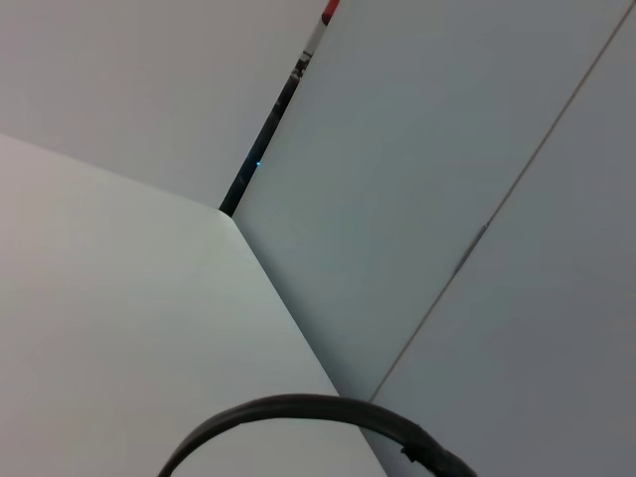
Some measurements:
(1) Depth reading at the spot at x=79, y=233?
Solution: Looks like 561 mm.
(2) Range to the spot at x=44, y=77?
Solution: It's 655 mm away.
(3) I want to know how far the spot at x=307, y=110 is from the camera.
Solution: Approximately 758 mm.
(4) Distance of the spot at x=50, y=379 from the lens?
Solution: That's 375 mm.
(5) Give me the range from the camera to the spot at x=320, y=271.
Solution: 654 mm, roughly.
(6) how far the spot at x=168, y=60 from the spot at x=79, y=233
Solution: The distance is about 247 mm.
(7) How far back from the lens is the spot at x=332, y=83?
Solution: Depth: 727 mm.
(8) What distance is the spot at x=168, y=60 from the camera at?
Solution: Looks like 697 mm.
